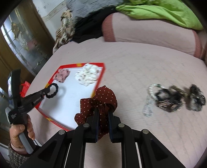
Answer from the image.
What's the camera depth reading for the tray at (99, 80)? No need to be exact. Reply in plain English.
Maybe 271 mm.
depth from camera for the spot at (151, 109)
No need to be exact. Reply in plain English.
About 185 mm from the camera.
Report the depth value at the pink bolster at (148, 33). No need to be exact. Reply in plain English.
It's 334 mm away.
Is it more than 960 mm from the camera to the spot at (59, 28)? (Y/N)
N
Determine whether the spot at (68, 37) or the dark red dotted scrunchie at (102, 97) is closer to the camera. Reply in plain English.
It's the dark red dotted scrunchie at (102, 97).
